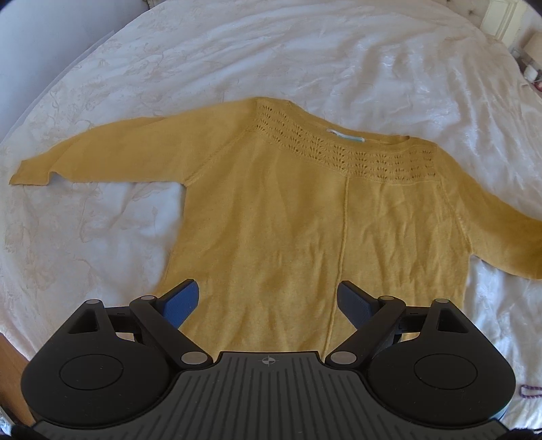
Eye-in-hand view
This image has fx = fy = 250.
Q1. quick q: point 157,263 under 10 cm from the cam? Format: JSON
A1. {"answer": false}

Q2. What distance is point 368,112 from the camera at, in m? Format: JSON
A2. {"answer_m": 0.374}

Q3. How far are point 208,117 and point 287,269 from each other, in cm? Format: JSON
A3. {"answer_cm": 25.5}

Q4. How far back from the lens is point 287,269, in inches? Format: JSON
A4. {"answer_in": 11.1}

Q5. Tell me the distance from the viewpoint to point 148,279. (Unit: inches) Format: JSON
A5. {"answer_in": 10.7}

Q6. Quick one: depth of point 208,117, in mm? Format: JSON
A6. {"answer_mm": 355}

